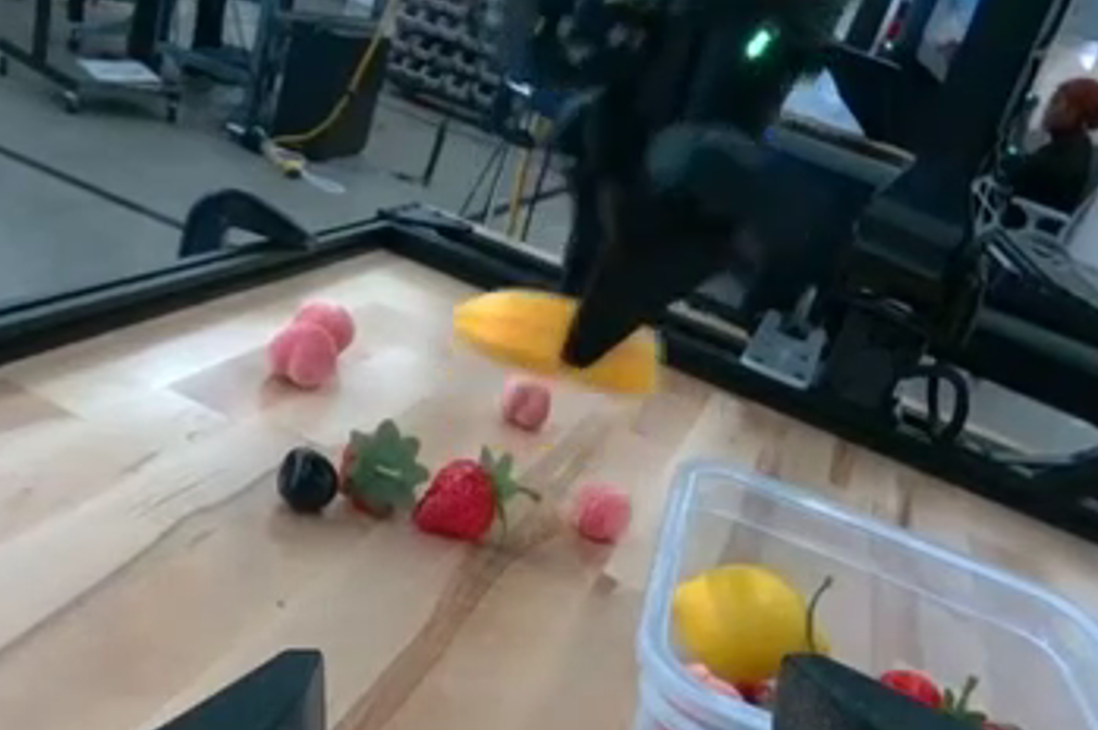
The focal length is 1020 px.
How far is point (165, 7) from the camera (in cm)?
368.6
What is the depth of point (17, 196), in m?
2.789
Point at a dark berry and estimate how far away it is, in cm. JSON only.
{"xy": [309, 486], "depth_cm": 43.4}
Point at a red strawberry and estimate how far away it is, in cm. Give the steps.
Pixel: (470, 492)
Edges: (429, 529), (512, 461)
Span in pixels = sqrt((512 - 429)^2 + (529 - 461)^2) = 107 px
Actual span: about 5.1 cm
Depth = focal length * actual span / span in pixels = 1020 * 5.1 / 107 = 48.6 cm
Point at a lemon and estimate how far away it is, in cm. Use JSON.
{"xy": [737, 605], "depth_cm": 38.7}
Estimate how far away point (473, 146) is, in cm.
406.8
